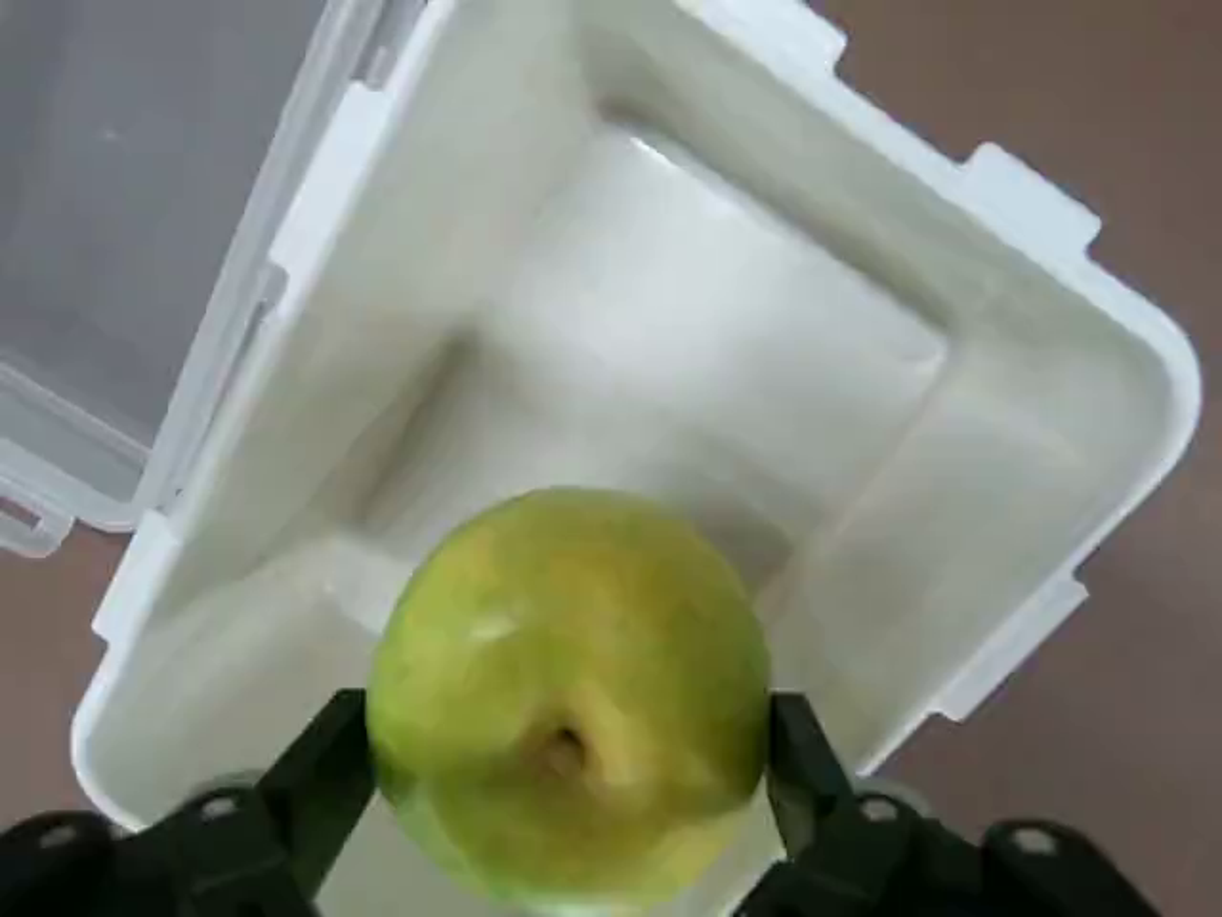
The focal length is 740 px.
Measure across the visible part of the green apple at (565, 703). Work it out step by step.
Actual size: about 7.2 cm
Opposite edges: (367, 703), (768, 703)
Size in the image = 768 - 367 = 401 px
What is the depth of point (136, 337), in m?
0.250
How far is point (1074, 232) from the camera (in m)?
0.118
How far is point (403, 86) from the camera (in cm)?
12.5
